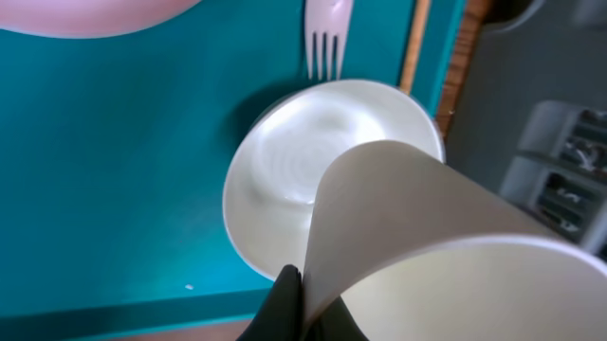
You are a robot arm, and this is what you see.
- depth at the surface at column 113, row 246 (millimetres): 191
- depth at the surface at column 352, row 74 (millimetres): 180
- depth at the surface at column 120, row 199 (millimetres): 179
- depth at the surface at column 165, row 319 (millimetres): 212
